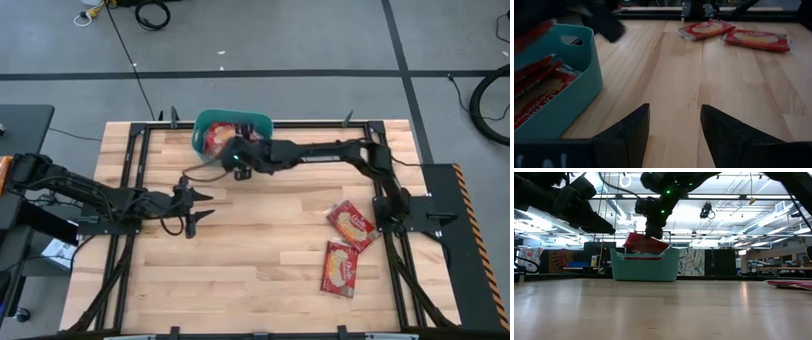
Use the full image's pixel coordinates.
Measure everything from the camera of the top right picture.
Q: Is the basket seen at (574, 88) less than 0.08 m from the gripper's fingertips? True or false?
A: False.
